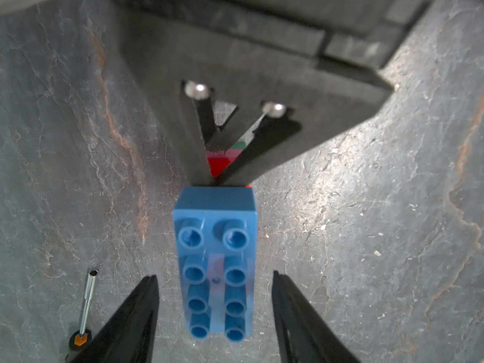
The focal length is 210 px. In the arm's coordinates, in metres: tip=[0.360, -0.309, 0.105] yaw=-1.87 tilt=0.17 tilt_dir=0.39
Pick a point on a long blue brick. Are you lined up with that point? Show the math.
Long blue brick: at (215, 250)
Spot straight below the gripper: (211, 290)
Gap right in the image ≈ 0.002 m
Gap up in the image ≈ 0.026 m
Image right, in the arm's axes = (cos(yaw), sin(yaw)) = (cos(-1.87), sin(-1.87)) = (-0.295, -0.956)
Image up, in the arm's axes = (-sin(yaw), cos(yaw)) = (0.956, -0.295)
Move = gap right · image right + gap up · image up = 0.002 · (-0.295, -0.956) + 0.026 · (0.956, -0.295) = (0.024, -0.010) m
New position = tip + move = (0.360, -0.309) + (0.024, -0.010) = (0.384, -0.319) m
Distance to move = √(0.024² + (-0.010)²) = 0.026 m
Lined up (within 0.02 m)? 0.026 ≥ 0.02, so no
